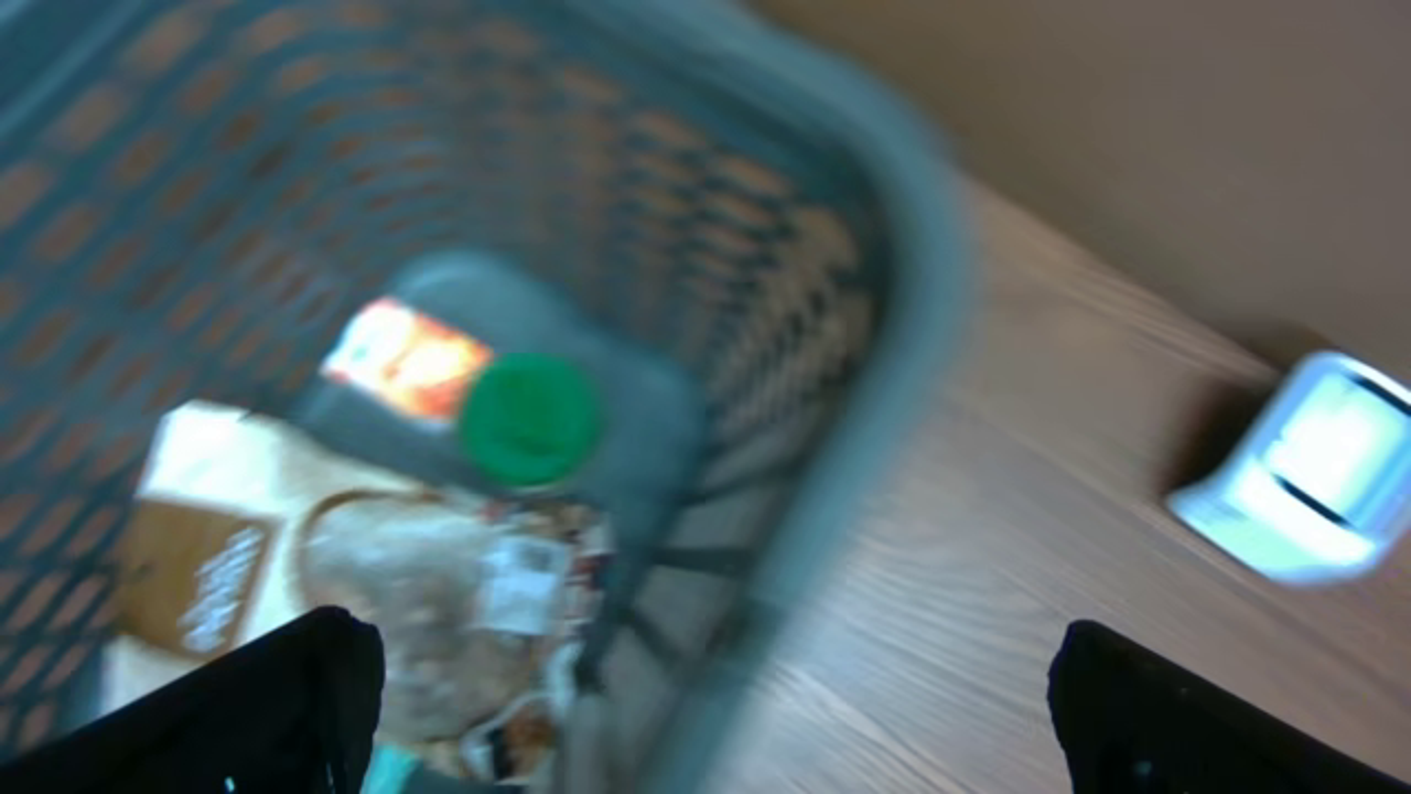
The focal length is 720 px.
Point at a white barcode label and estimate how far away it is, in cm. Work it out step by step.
Location: (525, 561)
Endpoints: (517, 631), (530, 539)
Size in pixels = √((530 − 517)² + (631 − 539)²) = 93 px
Actual size ≈ 4.8 cm
Depth = focal length × actual size / size in pixels = 720 × 4.8 / 93 = 37.2 cm
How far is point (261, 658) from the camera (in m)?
0.08
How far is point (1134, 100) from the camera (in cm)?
44.6
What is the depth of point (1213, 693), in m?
0.07
